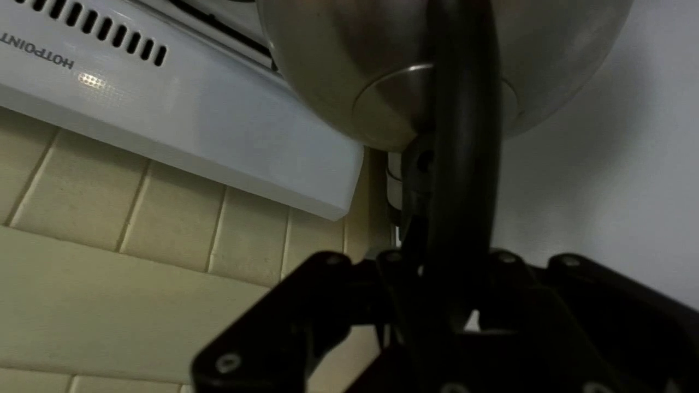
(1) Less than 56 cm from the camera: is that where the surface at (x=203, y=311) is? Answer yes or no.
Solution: Yes
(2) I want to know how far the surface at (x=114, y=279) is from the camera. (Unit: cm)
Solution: 36.2 cm, roughly.
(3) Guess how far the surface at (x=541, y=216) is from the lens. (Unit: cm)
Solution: Maybe 37.9 cm.
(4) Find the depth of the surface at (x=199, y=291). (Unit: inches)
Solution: 15.8 in.
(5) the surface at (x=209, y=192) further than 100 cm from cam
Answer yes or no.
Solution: No
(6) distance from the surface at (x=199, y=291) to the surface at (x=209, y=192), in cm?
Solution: Somewhere around 11.7 cm.
